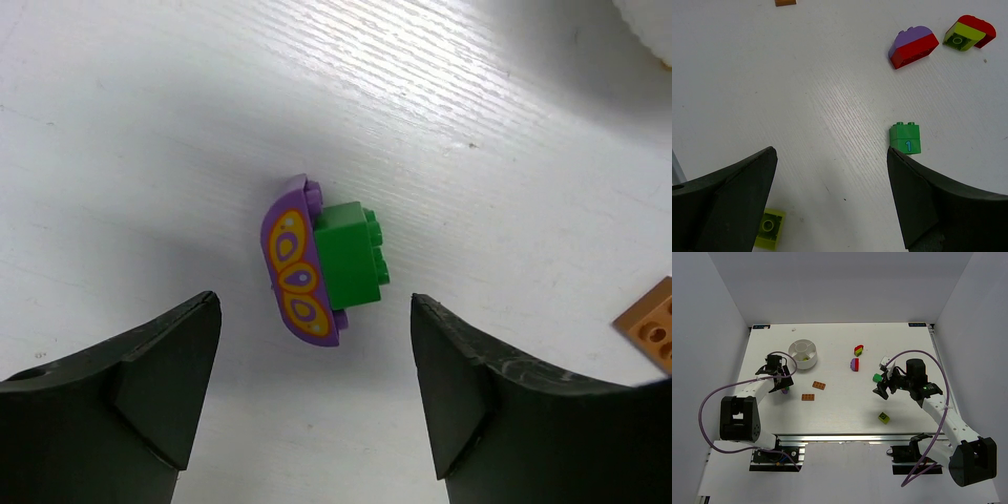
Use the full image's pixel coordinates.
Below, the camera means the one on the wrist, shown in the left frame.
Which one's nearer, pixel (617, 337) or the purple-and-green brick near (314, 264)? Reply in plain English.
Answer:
Weighing pixel (617, 337) against the purple-and-green brick near (314, 264) for camera distance, the nearer is the purple-and-green brick near (314, 264).
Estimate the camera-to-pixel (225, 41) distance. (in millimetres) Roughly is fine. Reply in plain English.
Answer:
Pixel (225, 41) is at a depth of 151 millimeters.
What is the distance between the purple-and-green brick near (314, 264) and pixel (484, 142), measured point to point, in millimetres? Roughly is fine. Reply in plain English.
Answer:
A string stretched from the purple-and-green brick near (314, 264) to pixel (484, 142) would measure 85 millimeters.
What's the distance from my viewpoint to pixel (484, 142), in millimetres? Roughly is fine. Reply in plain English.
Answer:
Relative to the camera, pixel (484, 142) sits at a depth of 164 millimeters.
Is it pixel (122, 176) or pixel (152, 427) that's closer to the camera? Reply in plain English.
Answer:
Of pixel (122, 176) and pixel (152, 427), the one in front from the camera's view is pixel (152, 427).
